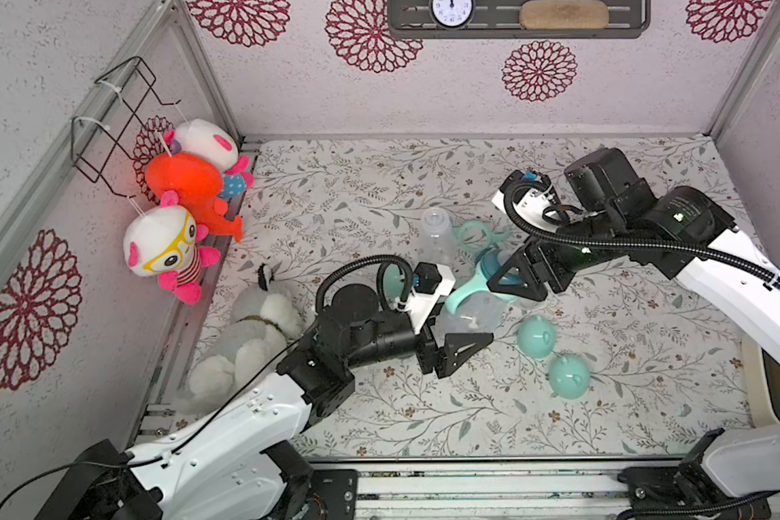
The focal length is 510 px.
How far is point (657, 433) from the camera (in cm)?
81.9
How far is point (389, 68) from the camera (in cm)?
113.3
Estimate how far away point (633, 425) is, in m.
0.823
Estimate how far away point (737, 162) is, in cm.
121.4
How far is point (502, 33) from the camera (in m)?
0.940
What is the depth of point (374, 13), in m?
1.030
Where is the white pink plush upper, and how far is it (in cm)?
(202, 138), 95.5 cm
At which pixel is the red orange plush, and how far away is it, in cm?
(197, 189), 91.3 cm
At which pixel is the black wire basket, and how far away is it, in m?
(103, 139), 0.767 m
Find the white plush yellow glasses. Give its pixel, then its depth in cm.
(163, 242), 80.7 cm
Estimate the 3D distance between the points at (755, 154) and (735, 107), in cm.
11.7
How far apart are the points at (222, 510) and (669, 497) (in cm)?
59.5
